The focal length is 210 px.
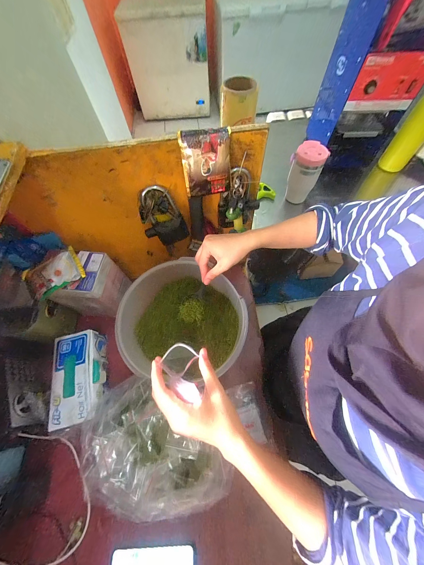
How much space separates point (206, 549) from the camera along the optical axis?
438 millimetres

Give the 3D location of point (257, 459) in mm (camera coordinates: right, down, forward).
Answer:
(55, 215, 259)

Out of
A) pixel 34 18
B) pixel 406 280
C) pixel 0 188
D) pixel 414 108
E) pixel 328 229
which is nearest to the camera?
pixel 406 280

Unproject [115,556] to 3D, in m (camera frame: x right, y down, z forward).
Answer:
(-0.195, 0.553, 0.429)

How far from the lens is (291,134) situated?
0.99 metres

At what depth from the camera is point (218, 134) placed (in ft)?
1.14

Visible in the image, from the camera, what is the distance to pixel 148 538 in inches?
17.39

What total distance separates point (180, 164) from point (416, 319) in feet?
1.30

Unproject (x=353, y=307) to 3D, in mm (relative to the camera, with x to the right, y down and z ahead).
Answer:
(166, 30, 249)

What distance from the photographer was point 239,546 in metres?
0.44

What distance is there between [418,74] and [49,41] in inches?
36.14

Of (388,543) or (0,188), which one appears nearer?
(388,543)

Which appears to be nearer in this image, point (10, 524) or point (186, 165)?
point (186, 165)

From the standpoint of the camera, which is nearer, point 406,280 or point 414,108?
point 406,280

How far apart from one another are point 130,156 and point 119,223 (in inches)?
7.05

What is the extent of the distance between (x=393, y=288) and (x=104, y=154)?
17.43 inches

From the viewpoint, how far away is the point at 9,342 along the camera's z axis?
1.651ft

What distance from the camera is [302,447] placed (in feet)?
1.59

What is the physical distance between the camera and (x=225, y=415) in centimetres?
25.6

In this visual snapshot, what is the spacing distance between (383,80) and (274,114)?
0.49 metres

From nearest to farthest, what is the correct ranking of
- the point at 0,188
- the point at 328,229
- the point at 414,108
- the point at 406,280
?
the point at 406,280 → the point at 0,188 → the point at 328,229 → the point at 414,108

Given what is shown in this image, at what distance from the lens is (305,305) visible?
1.45m

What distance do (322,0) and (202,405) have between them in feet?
9.55
